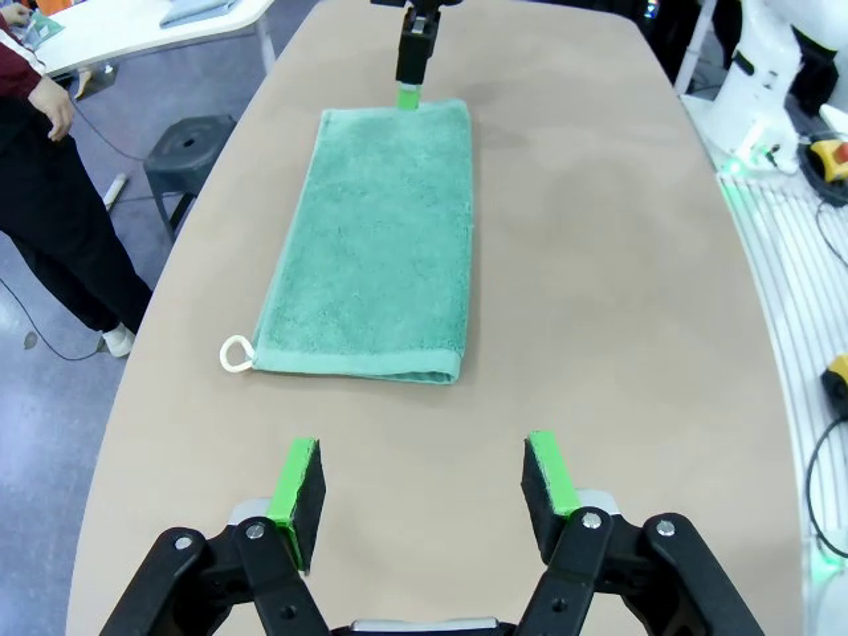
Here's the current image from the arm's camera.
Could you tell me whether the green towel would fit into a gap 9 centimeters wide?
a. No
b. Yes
a
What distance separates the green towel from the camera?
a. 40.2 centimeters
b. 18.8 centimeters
a
